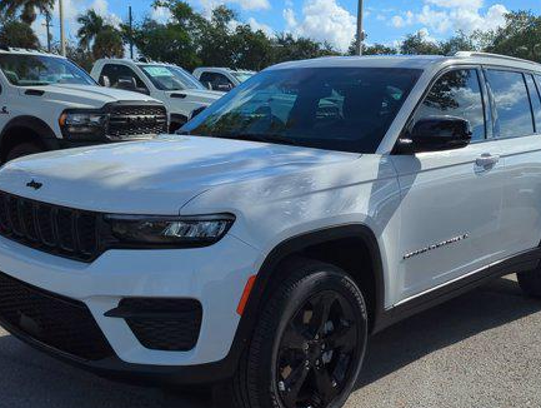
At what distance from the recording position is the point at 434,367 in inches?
157

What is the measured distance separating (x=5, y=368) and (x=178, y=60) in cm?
4578

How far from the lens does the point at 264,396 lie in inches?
111

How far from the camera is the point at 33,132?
874cm

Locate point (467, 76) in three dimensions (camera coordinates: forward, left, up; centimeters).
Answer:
(425, -127, 82)

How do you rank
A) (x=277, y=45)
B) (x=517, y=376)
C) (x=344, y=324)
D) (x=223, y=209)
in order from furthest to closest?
(x=277, y=45), (x=517, y=376), (x=344, y=324), (x=223, y=209)

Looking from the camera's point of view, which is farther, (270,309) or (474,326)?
(474,326)

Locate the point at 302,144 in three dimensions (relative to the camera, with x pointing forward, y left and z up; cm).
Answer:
(366, -18, 33)

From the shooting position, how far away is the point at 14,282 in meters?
3.12

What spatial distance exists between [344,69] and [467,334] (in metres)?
2.02

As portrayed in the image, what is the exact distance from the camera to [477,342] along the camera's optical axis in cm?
442

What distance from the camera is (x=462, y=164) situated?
12.9ft

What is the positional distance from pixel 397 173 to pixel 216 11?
51337 millimetres

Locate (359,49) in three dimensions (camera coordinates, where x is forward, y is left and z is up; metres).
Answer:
(24.68, -3.32, 5.77)

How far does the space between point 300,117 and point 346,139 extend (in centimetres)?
47

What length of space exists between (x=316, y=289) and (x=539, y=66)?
3335mm

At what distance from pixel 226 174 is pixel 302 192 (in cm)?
35

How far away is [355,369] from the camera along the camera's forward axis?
327cm

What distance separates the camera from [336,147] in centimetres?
356

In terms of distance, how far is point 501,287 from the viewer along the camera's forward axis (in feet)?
18.9

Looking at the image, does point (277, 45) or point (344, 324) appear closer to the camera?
point (344, 324)

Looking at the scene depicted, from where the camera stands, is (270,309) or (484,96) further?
(484,96)

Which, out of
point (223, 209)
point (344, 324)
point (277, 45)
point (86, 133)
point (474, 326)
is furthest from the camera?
point (277, 45)
